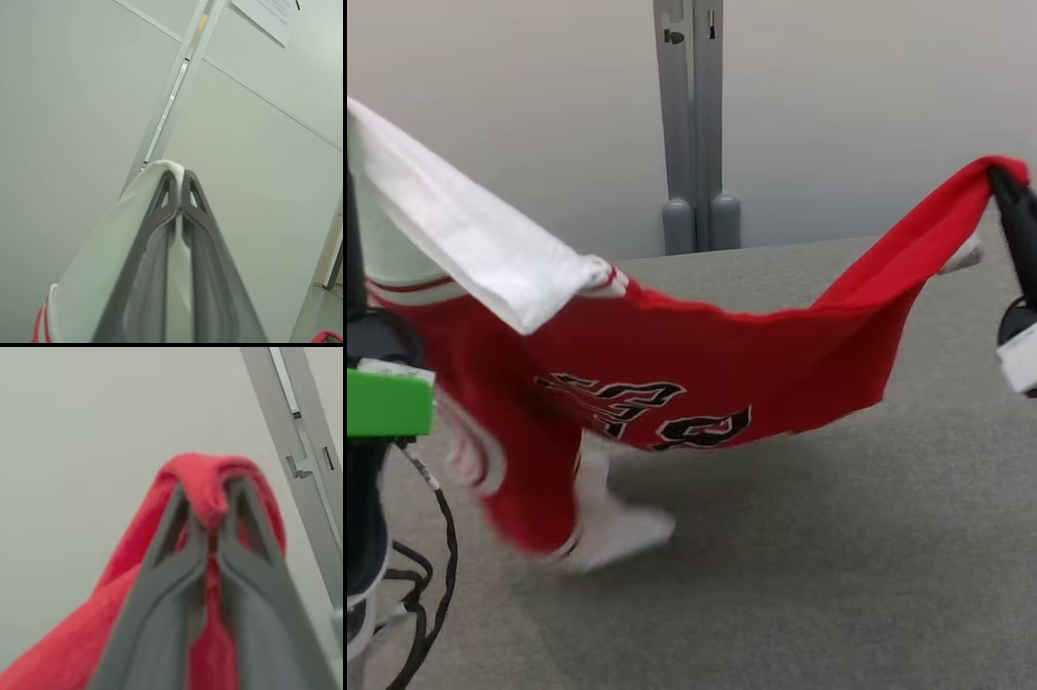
Question: What distance separates pixel [277, 455] from the camera?
Answer: Approximately 28.2 inches.

Question: How far off is pixel [98, 477] from whoever took this picture?
Answer: 33.1 inches, roughly.

Question: Let me check the distance from pixel [329, 471] to pixel [56, 375].
Answer: Just about 17.2 inches.

Question: How much distance separates the camera from pixel [97, 508]?
Answer: Looks like 34.2 inches.

